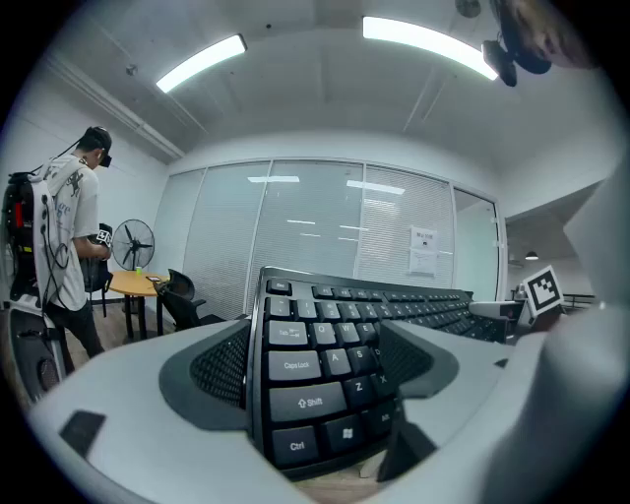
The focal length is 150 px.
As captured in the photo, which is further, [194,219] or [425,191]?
[194,219]

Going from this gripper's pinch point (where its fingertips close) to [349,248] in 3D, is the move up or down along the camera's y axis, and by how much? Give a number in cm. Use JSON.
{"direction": "up", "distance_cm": 8.4}

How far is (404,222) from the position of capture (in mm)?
1348

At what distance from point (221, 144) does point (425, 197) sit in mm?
2803

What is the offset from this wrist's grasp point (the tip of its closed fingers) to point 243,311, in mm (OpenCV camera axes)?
(-772, 580, 1306)

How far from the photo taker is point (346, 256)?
138.0cm

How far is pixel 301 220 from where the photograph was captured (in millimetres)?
1463

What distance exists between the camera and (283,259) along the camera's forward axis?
1.44 metres

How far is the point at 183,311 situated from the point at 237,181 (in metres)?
1.54

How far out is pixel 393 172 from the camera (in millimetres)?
1411

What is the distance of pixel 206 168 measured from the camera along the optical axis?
5.547 feet

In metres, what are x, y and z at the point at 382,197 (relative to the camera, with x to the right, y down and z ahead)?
(0.680, -0.559, 1.398)

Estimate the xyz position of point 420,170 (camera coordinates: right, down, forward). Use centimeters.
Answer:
(118.5, -91.8, 135.2)

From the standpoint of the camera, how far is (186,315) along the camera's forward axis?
68.2 centimetres

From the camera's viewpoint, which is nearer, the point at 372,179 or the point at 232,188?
the point at 372,179

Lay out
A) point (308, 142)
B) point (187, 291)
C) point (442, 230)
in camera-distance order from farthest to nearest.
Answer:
point (308, 142), point (442, 230), point (187, 291)

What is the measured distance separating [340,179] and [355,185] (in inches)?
6.99

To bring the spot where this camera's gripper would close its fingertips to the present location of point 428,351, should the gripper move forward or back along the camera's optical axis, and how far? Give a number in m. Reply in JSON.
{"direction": "back", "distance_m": 0.065}

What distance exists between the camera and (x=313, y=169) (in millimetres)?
1509

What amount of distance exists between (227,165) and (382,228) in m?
2.07

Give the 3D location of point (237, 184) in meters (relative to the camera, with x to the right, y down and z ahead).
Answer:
(-0.952, -0.820, 1.596)

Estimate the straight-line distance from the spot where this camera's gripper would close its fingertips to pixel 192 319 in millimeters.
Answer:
1038

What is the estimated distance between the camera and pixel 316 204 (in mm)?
1463

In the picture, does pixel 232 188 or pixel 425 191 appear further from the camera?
pixel 232 188

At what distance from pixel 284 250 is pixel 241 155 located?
4.721ft

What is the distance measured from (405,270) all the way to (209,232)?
221.4cm

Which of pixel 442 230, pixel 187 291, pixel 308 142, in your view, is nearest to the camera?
pixel 187 291
